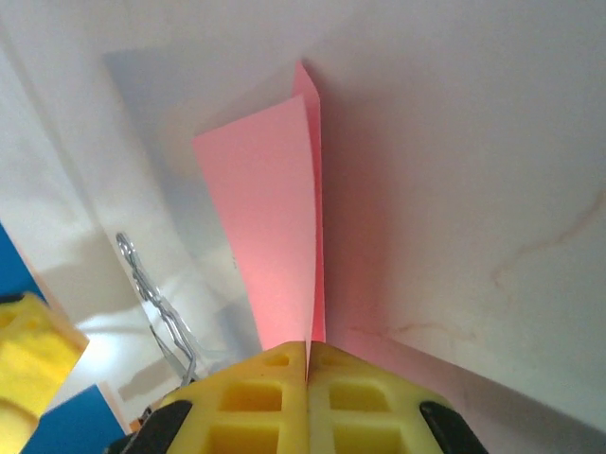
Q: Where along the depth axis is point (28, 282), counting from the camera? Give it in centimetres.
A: 60.9
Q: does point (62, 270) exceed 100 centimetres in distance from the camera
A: Nope
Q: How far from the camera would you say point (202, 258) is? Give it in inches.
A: 8.3
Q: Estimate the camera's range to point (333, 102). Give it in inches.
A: 3.0
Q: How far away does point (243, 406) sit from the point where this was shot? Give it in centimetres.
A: 7.3
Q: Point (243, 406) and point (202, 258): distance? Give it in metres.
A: 0.146
